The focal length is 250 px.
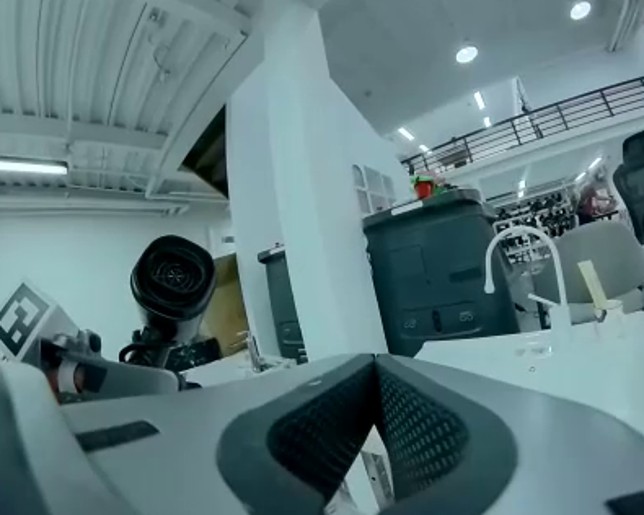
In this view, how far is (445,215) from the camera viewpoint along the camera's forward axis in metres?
0.854

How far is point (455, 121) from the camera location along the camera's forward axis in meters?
5.137

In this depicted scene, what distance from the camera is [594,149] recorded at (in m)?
3.032

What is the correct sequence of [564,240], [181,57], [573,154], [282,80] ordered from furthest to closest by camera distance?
[573,154]
[181,57]
[282,80]
[564,240]

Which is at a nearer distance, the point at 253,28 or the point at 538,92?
the point at 253,28

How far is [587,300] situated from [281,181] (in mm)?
1244

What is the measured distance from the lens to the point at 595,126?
2.808 m

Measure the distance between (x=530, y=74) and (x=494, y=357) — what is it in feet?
22.395

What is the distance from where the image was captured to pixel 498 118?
15.301ft

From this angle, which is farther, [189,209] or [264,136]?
[189,209]

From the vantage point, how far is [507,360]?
21.38 inches

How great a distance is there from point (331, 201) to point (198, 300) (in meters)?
0.775

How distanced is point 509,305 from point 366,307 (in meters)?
0.573

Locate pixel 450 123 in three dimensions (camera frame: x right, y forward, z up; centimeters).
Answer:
(324.2, 521.5, 351.8)

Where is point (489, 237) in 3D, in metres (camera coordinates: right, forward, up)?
(0.642, 0.803, 0.069)

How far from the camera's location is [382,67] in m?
4.212

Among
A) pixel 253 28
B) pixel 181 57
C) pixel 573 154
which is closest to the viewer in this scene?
pixel 253 28

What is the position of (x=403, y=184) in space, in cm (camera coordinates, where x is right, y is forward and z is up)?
(122.0, 348.8, 110.8)

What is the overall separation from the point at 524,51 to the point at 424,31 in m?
2.458

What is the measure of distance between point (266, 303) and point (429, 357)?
1.219m

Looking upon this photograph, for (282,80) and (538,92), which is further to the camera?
(538,92)

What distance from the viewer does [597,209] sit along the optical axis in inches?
120.73

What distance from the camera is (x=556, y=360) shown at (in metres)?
0.438
